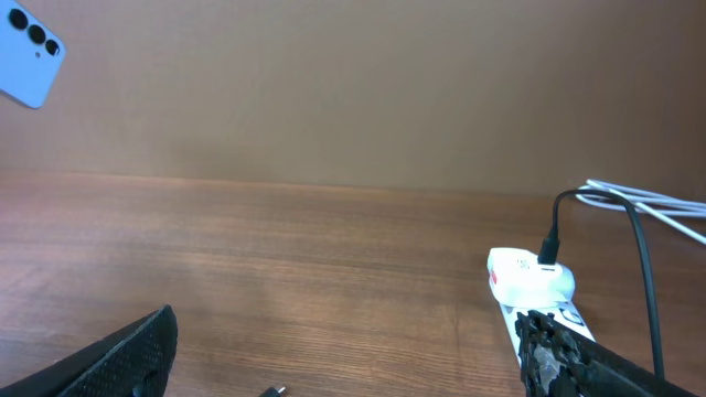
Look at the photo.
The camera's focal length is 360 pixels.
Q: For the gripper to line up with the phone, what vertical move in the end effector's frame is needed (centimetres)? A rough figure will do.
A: up: 6 cm
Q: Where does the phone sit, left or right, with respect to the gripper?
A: left
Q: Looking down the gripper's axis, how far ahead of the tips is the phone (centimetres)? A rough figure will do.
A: 24 cm
